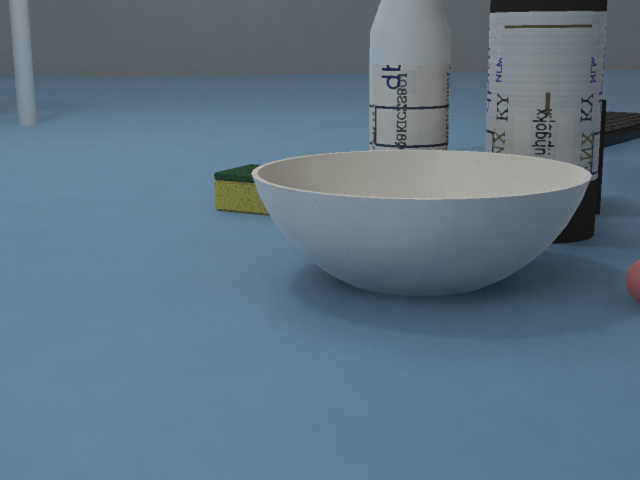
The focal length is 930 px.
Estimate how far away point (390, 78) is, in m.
0.670
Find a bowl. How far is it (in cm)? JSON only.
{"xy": [420, 228], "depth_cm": 44.0}
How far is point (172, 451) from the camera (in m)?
0.313
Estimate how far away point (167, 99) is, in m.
2.024
